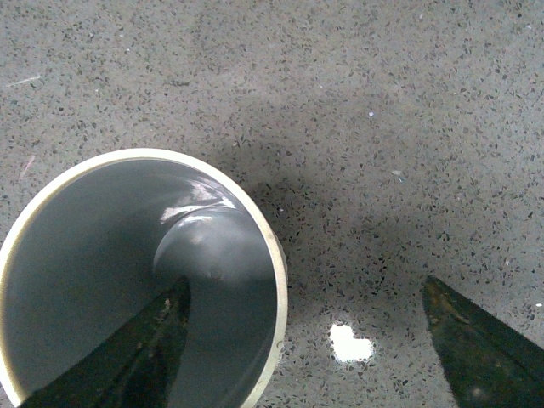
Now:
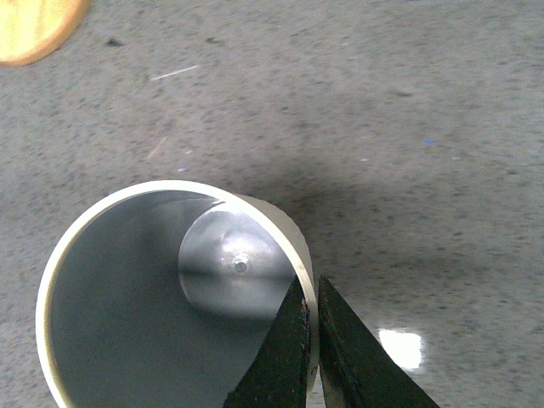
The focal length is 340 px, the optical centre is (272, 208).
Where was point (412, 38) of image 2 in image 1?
[183, 28]
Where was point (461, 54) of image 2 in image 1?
[230, 41]
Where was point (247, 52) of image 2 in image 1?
[16, 51]
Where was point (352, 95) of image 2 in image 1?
[126, 90]
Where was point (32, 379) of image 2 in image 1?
out of view
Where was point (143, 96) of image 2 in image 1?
out of view
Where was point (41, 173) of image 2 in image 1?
out of view
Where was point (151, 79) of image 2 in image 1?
out of view
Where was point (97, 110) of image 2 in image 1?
out of view
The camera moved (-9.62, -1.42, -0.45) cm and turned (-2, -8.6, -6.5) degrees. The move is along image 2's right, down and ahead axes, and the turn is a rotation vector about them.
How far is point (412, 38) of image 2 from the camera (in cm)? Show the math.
Match in image 1: (183, 28)
Lens distortion: small
Corrected for the turn = (183, 28) rotated by (2, 8.6, 6.5) degrees = (256, 11)
Parallax in x = 256 - 412 = -156 px
Pixels from centre = 256 - 272 = -16 px
Depth = (focal length · move right - pixels from centre · move ahead) / parallax = (340 · (-9.62) - (-16) · (-0.45)) / (-156) = (-3270.8 - 7.2) / (-156) = -3278 / (-156) = 21.0 cm
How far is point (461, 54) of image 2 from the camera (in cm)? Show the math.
Match in image 1: (230, 41)
Lens distortion: small
Corrected for the turn = (230, 41) rotated by (2, 8.6, 6.5) degrees = (301, 26)
Parallax in x = 301 - 461 = -160 px
Pixels from centre = 301 - 272 = 29 px
Depth = (focal length · move right - pixels from centre · move ahead) / parallax = (340 · (-9.62) - 29 · (-0.45)) / (-160) = (-3270.8 - (-13.05)) / (-160) = -3257.75 / (-160) = 20.4 cm
